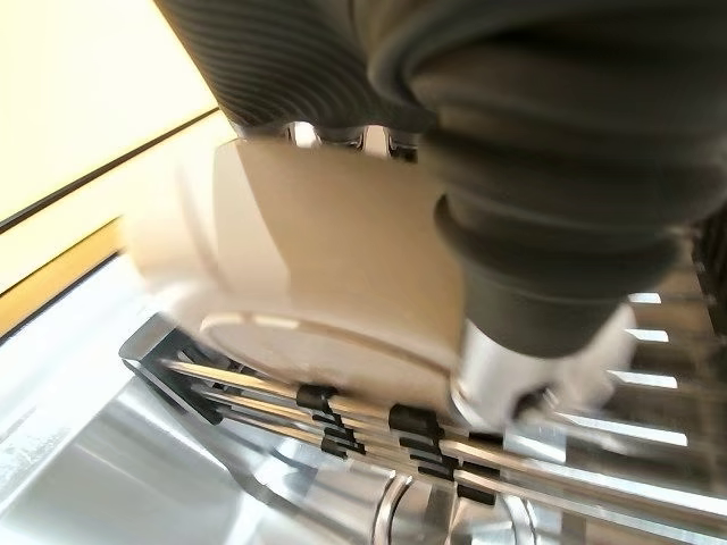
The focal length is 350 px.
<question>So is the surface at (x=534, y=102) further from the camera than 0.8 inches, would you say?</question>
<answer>Yes.</answer>
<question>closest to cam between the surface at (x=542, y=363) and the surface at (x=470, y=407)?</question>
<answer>The surface at (x=542, y=363).</answer>
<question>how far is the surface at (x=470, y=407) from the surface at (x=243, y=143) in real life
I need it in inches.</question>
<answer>4.1 inches.</answer>
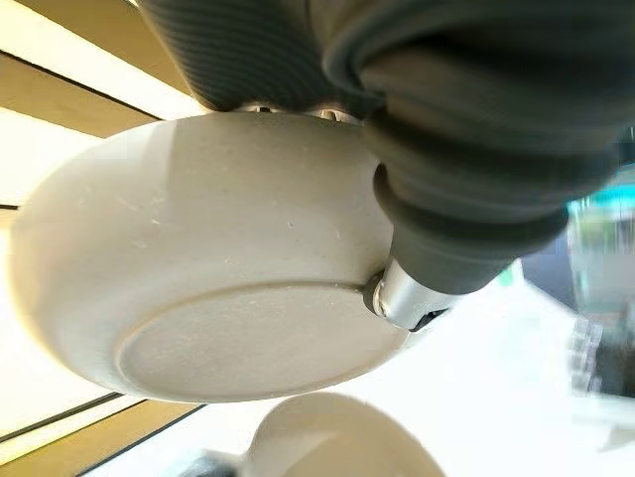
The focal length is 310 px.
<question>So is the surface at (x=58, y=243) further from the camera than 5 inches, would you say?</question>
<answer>No.</answer>
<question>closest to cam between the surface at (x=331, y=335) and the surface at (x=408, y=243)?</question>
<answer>The surface at (x=408, y=243).</answer>
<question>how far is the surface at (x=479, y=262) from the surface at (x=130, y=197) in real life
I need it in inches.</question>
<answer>3.7 inches.</answer>
